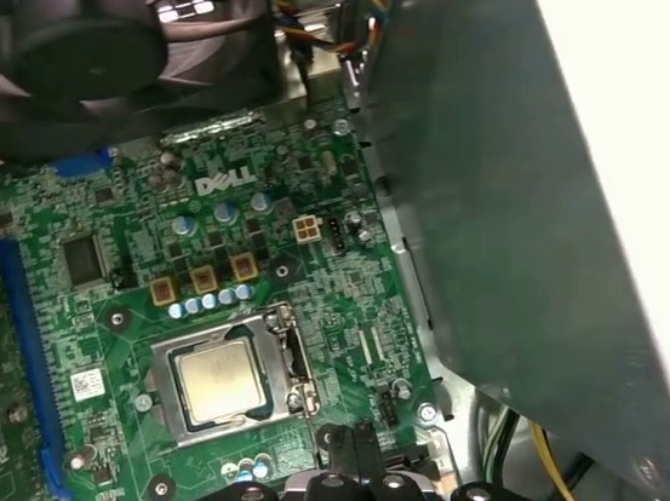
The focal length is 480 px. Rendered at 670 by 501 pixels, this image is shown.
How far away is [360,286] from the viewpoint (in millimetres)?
214

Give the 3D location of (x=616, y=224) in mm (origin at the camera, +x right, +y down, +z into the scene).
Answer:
(44, -4, 76)

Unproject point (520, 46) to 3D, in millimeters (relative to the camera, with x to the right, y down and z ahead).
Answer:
(34, -37, 87)

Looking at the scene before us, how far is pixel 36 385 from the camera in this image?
0.634ft

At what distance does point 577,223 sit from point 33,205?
8.53 inches

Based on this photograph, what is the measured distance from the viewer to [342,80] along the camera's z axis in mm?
205

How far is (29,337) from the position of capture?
197 millimetres

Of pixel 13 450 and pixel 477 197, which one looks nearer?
pixel 477 197

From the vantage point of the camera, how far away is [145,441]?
0.670 feet

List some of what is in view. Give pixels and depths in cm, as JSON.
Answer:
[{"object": "fan", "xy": [78, 57], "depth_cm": 11.1}, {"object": "case walls", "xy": [503, 190], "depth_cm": 11.0}]

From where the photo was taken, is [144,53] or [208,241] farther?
[208,241]

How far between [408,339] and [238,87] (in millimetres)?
127

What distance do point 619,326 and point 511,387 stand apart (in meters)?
0.067

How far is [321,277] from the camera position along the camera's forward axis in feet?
0.699

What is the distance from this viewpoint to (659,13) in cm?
7.8

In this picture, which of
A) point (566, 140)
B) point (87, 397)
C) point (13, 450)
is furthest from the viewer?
point (87, 397)

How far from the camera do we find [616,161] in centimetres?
7.6
